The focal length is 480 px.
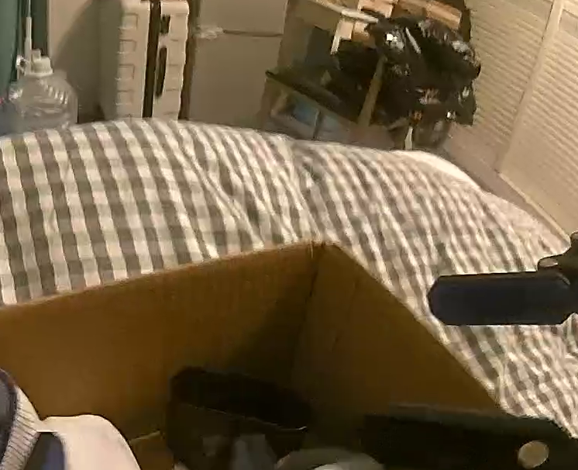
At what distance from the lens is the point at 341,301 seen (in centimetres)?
24.9

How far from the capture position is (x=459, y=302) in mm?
163

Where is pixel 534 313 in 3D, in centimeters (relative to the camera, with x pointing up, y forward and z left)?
(-2.2, 15.1, -8.8)

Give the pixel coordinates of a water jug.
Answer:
(43,101)

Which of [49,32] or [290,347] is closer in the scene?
[290,347]

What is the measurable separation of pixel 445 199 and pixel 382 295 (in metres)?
0.330

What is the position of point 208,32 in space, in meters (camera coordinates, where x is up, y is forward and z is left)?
(0.797, 1.752, 0.264)

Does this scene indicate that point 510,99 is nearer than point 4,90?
No

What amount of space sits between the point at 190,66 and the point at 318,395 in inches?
69.53

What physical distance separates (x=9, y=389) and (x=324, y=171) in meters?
0.401

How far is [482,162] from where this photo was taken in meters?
2.663

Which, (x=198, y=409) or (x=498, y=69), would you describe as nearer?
(x=198, y=409)

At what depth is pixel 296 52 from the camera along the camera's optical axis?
214.8cm

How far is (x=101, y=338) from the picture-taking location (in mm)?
190

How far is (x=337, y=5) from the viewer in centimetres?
205.3

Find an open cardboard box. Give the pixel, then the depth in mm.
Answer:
(128, 322), 195 mm

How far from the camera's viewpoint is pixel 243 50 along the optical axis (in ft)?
6.184

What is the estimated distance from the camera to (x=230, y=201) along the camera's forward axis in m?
0.377

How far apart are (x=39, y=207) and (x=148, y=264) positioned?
0.082m
